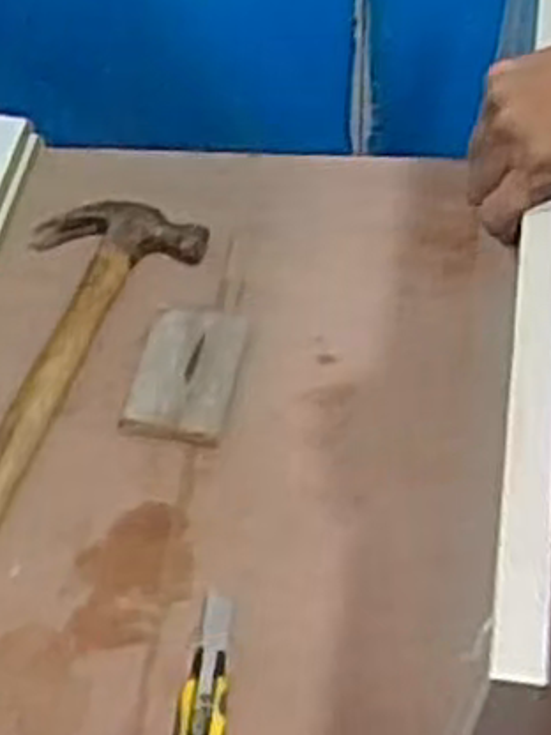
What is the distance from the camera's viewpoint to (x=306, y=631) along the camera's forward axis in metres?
0.89

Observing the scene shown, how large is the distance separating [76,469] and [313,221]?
288 millimetres

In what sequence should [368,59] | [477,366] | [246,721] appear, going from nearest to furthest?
[246,721] → [477,366] → [368,59]

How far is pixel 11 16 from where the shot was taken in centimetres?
130.7

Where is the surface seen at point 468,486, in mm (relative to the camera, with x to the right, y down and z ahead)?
(142, 86, 939)

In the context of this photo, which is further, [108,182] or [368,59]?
[368,59]

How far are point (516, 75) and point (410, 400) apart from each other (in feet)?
1.33

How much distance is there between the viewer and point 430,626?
0.88 m

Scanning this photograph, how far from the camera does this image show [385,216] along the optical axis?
3.508 ft

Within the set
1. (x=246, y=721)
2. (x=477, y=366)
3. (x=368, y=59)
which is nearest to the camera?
(x=246, y=721)

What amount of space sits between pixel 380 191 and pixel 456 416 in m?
0.22

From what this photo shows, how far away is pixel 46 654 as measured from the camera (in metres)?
0.90

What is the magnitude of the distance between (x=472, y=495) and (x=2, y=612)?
33.6 cm

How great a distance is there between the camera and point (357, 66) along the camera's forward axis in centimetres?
126.2

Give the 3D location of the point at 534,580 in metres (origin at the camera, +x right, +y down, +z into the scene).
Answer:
(0.102, 0.083, 0.510)

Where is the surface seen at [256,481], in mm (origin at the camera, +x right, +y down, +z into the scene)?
(-12, 81, 946)

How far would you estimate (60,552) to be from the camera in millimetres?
922

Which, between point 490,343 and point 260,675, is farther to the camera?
point 490,343

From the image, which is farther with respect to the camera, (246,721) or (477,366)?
(477,366)

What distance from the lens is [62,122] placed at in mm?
1425

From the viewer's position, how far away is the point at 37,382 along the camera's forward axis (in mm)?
979

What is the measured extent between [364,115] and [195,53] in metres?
0.19

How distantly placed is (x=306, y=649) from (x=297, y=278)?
1.004 ft
